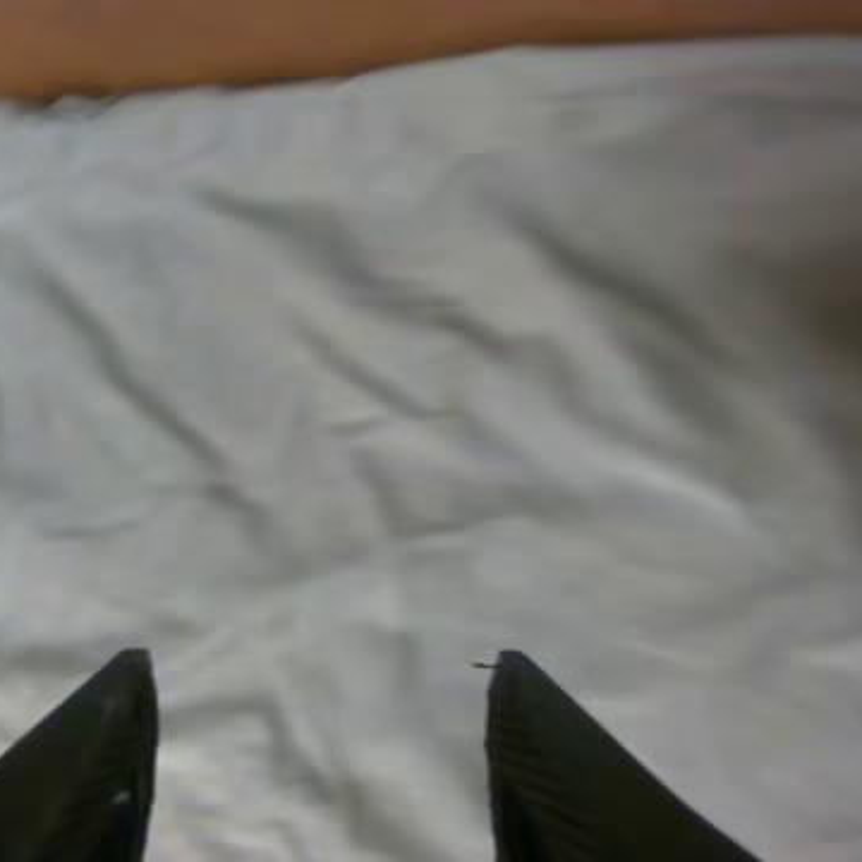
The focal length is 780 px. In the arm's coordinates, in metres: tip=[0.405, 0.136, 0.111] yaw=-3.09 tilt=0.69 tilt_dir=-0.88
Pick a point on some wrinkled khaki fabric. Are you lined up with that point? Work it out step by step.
Wrinkled khaki fabric: at (401, 360)
Spot straight below the gripper: (530, 610)
Error right in the image ≈ -0.034 m
Error up in the image ≈ 0.069 m
Image right, in the arm's axes = (cos(yaw), sin(yaw)) = (cos(-3.09), sin(-3.09)) = (-0.999, -0.052)
Image up, in the arm's axes = (-sin(yaw), cos(yaw)) = (0.052, -0.999)
Move = error right × image right + error up × image up = -0.034 × (-0.999, -0.052) + 0.069 × (0.052, -0.999) = (0.038, -0.067) m
Goal = tip + move = (0.405, 0.136) + (0.038, -0.067) = (0.443, 0.069) m
Length of the move = √(0.038² + (-0.067)²) = 0.077 m
Lined up (within 0.02 m)? 0.077 ≥ 0.02, so no
